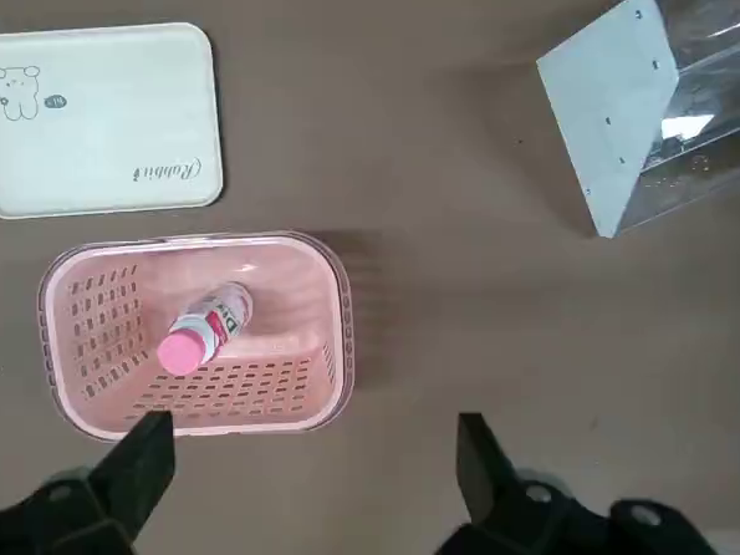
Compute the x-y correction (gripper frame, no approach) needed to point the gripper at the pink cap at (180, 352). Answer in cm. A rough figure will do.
left: 14 centimeters, down: 6 centimeters
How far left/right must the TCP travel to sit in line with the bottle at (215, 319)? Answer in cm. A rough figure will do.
left: 13 centimeters
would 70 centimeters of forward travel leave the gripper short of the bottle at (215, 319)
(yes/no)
no
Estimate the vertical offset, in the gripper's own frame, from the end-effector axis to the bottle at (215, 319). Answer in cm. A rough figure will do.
down: 5 centimeters
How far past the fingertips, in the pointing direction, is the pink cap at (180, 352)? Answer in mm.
268 millimeters
